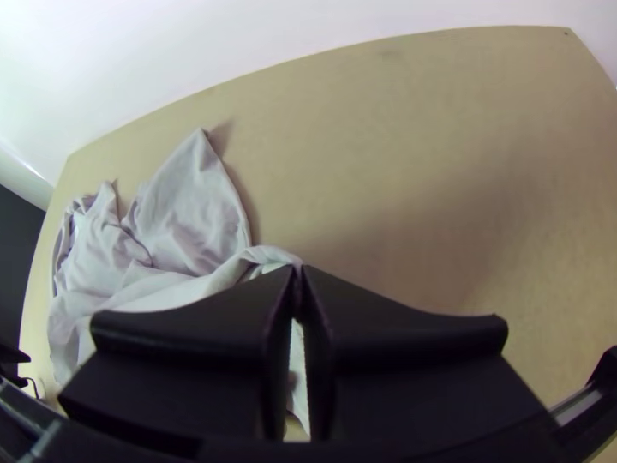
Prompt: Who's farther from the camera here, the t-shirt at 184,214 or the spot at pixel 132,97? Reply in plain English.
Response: Of the t-shirt at 184,214 and the spot at pixel 132,97, the one sitting further away is the spot at pixel 132,97.

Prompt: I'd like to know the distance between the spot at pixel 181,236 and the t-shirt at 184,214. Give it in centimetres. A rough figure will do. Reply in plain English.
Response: The Euclidean distance from the spot at pixel 181,236 to the t-shirt at 184,214 measures 3 cm.

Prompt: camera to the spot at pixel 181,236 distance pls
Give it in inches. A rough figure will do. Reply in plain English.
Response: The spot at pixel 181,236 appears at a camera distance of 13 in.

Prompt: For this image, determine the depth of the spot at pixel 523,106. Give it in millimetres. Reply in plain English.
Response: The spot at pixel 523,106 sits 228 mm from the camera.

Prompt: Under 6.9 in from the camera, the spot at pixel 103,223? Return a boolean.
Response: false

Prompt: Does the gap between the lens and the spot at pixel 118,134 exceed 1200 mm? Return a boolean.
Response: false

